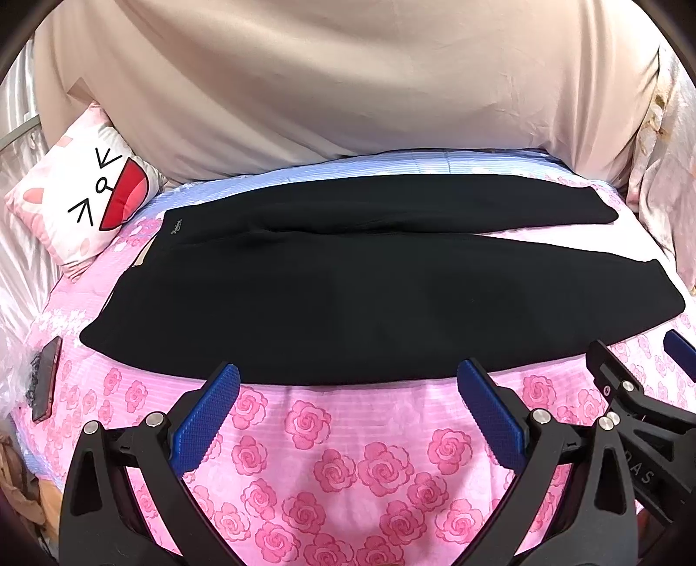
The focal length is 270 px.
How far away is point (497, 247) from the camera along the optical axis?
281mm

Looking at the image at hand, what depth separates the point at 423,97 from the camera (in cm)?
34.5

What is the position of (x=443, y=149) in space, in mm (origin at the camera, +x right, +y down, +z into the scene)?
(202, -281, 486)

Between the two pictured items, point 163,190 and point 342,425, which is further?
point 163,190

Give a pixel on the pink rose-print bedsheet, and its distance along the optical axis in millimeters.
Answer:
(331, 457), 161 millimeters

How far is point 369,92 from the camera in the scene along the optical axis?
0.347 metres

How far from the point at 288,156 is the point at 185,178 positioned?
28.6 centimetres

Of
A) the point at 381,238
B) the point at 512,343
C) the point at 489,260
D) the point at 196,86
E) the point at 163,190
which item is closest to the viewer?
the point at 512,343

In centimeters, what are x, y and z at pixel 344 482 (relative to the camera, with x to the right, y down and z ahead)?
(-0.1, 13.5, 14.7)

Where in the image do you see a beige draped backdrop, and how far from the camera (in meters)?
(348, 87), 0.339 meters

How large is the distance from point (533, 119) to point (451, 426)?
1.809 feet

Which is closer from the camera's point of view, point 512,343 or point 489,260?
point 512,343

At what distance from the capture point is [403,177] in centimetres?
42.2

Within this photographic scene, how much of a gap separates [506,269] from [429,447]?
0.201 m

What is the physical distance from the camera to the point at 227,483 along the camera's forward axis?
146 mm

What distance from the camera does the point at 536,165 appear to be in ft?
1.442

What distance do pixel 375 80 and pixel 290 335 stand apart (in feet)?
1.255

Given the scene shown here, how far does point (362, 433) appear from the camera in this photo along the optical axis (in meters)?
0.173

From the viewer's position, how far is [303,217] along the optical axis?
0.324 meters
